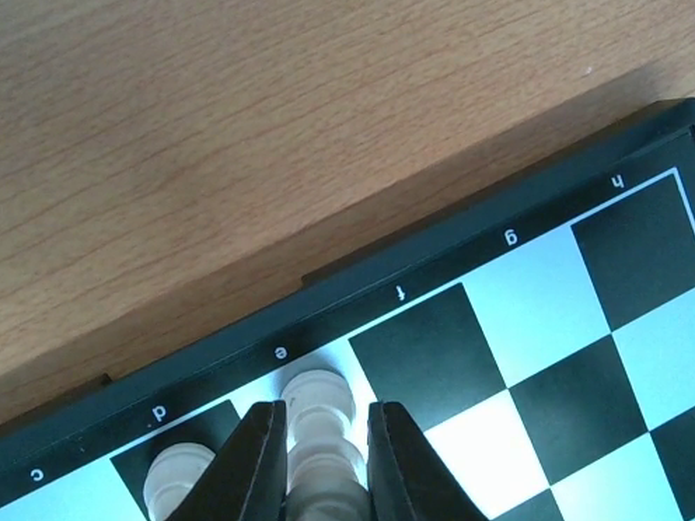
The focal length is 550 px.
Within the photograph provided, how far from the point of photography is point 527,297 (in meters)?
0.141

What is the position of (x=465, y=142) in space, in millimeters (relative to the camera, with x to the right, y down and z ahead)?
(32, -32, 149)

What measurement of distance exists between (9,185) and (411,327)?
105 millimetres

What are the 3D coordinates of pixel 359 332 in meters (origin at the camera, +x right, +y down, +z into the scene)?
(0.003, 0.017, 0.134)

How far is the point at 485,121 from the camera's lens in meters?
0.149

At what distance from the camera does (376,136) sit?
0.474ft

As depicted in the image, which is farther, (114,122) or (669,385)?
(669,385)

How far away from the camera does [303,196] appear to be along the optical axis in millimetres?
143

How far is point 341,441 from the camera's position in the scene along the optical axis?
0.100 meters

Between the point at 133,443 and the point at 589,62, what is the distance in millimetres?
155

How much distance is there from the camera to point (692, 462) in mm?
158

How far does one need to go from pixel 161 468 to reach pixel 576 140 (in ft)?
0.449

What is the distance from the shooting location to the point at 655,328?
0.149m

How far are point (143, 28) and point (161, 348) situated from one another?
3.19 inches

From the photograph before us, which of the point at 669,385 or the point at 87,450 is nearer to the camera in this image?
the point at 87,450

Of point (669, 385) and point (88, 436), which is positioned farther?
point (669, 385)

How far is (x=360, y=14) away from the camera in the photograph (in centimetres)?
13.9

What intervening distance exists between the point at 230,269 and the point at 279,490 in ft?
0.281

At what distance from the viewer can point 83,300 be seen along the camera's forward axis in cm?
13.8

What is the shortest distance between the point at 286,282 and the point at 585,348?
8.0 centimetres

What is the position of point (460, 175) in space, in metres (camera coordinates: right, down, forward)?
(0.031, -0.023, 0.150)
